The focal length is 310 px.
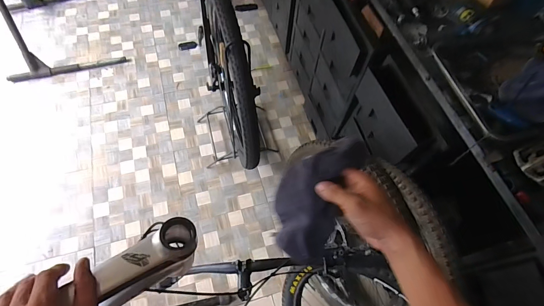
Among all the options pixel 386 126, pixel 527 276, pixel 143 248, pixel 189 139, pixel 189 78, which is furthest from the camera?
pixel 189 78

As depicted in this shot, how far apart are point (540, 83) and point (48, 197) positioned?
1.885 metres

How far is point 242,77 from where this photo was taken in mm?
994

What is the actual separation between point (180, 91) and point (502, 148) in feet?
5.235

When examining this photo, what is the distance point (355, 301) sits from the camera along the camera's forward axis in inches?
47.37

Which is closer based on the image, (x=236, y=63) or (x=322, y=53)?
(x=236, y=63)

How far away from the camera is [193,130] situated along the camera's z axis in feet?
5.607

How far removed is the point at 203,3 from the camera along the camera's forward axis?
1349 mm

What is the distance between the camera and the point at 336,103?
1392 millimetres

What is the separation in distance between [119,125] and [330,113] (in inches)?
43.96

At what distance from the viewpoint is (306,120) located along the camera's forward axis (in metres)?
1.806

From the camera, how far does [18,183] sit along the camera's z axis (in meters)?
1.527

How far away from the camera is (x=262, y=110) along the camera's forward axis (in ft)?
5.992

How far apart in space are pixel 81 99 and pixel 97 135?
262 mm

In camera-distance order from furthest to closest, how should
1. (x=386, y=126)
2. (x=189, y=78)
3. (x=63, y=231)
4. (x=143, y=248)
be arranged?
(x=189, y=78)
(x=63, y=231)
(x=386, y=126)
(x=143, y=248)

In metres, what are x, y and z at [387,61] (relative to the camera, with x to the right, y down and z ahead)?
(0.377, -0.298, 1.022)

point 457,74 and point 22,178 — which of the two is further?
point 22,178

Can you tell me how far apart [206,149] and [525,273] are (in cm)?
135.2

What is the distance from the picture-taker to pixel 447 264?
2.586 ft

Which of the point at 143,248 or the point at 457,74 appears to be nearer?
the point at 143,248

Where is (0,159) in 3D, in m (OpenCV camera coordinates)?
(-1.376, 0.034, 1.581)

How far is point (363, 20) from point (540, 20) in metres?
0.489

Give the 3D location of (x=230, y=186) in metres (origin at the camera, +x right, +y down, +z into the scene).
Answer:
(-0.210, 0.166, 1.572)
